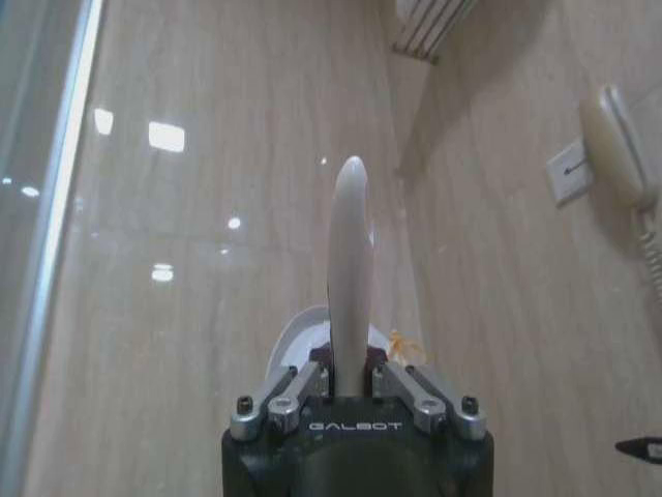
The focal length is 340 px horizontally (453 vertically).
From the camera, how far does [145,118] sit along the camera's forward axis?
3.074ft

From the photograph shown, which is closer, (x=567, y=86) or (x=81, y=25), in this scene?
(x=567, y=86)

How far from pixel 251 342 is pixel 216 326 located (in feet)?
0.309

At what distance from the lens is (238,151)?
102.8 centimetres

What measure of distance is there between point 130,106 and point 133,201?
0.224m

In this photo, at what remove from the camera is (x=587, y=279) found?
0.690 metres

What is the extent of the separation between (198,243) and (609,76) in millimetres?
962

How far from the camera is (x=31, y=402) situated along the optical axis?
67.0 centimetres

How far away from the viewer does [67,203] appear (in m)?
0.792

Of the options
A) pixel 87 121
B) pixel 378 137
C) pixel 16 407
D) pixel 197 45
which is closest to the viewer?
pixel 16 407

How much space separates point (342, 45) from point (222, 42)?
48.0cm

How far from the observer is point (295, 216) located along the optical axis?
1.034 m

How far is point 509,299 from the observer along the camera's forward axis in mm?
857

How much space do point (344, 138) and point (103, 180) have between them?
0.751m

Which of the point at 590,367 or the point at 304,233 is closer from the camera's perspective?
the point at 590,367

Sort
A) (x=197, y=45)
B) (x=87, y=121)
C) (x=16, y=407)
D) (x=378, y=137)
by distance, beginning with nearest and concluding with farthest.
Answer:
1. (x=16, y=407)
2. (x=87, y=121)
3. (x=197, y=45)
4. (x=378, y=137)

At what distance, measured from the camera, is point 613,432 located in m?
0.640

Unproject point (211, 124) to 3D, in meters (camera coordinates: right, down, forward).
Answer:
(-0.372, -0.294, 1.015)

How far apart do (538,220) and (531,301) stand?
0.485ft

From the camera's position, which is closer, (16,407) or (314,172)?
(16,407)

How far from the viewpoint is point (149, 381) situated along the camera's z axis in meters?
0.764

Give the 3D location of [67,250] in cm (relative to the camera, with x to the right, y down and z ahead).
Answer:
(-61.4, -0.7, 76.8)

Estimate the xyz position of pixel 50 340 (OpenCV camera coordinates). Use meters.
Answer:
(-0.604, 0.137, 0.709)
